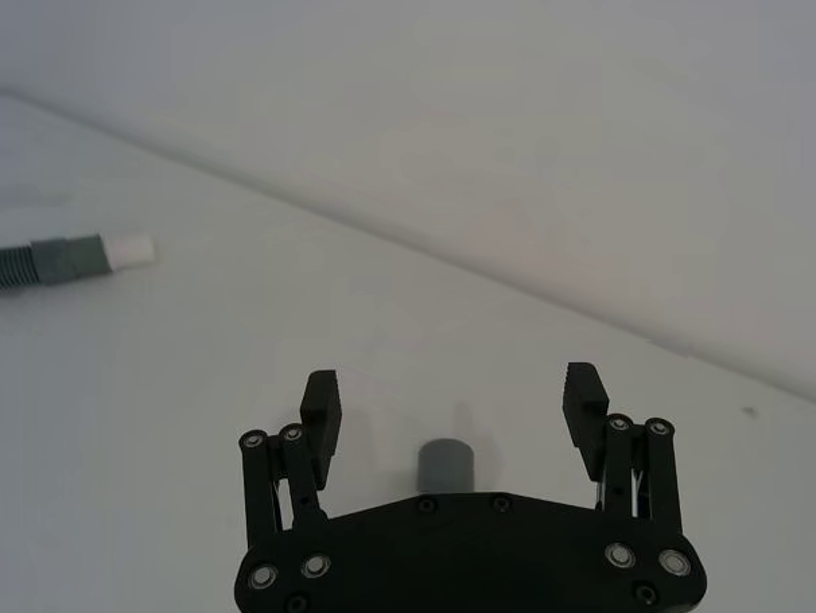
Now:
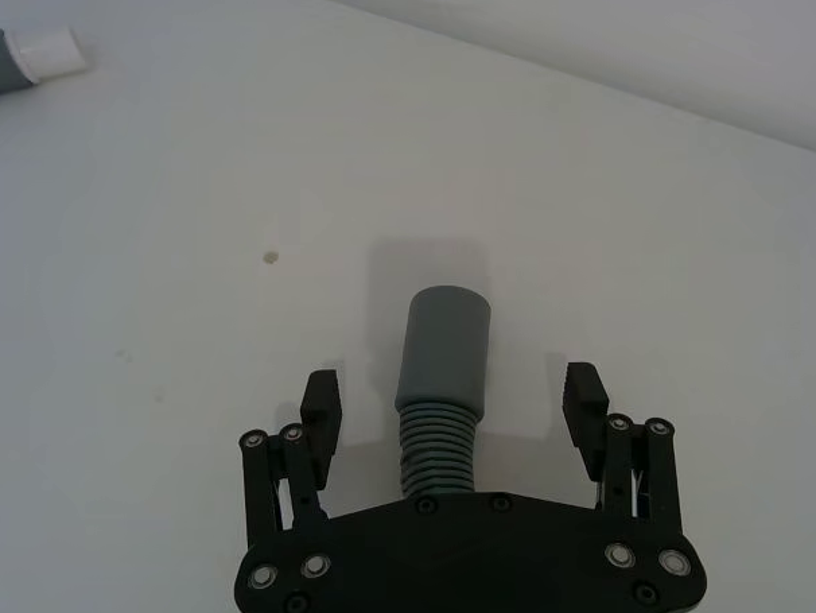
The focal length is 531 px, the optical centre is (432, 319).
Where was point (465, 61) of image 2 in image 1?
[445, 293]
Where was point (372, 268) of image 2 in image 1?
[392, 442]
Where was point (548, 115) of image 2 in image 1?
[505, 335]
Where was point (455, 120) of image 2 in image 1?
[442, 336]
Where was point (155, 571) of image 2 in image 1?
out of view
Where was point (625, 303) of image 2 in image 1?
[566, 470]
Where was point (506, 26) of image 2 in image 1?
[470, 267]
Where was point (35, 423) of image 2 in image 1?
[140, 558]
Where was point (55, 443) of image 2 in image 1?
[157, 574]
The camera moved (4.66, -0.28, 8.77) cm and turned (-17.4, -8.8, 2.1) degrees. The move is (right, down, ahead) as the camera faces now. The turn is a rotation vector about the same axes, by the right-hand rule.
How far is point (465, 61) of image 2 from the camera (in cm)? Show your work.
Match in image 1: (445, 293)
Lens distortion: small
Corrected for the turn = (445, 293) rotated by (17.4, 8.8, -2.1) degrees = (528, 119)
Disparity in x = 528 - 465 = 63 px
Pixels from centre = 528 - 432 = 96 px
Depth = (focal length · move right - pixels from centre · move ahead) / disparity = (531 · 4.66 - 96 · 8.77) / 63 = (2474.46 - 841.92) / 63 = 1632.54 / 63 = 25.9 cm
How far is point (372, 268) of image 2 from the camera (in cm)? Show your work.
Match in image 1: (392, 442)
Lens distortion: small
Corrected for the turn = (392, 442) rotated by (17.4, 8.8, -2.1) degrees = (476, 278)
Disparity in x = 476 - 372 = 104 px
Pixels from centre = 476 - 432 = 44 px
Depth = (focal length · move right - pixels from centre · move ahead) / disparity = (531 · 4.66 - 44 · 8.77) / 104 = (2474.46 - 385.88) / 104 = 2088.58 / 104 = 20.1 cm
